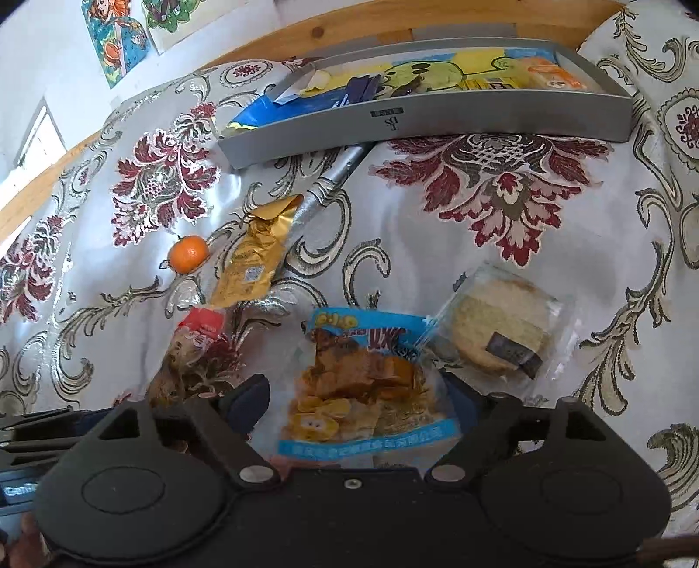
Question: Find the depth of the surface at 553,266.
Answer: 14.7cm or so.

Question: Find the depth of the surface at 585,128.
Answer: 15.7cm or so.

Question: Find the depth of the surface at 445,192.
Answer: 18.6cm or so.

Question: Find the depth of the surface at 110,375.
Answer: 20.5cm or so.

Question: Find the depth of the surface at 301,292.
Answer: 19.5cm or so.

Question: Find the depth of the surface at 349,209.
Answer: 20.4cm or so.

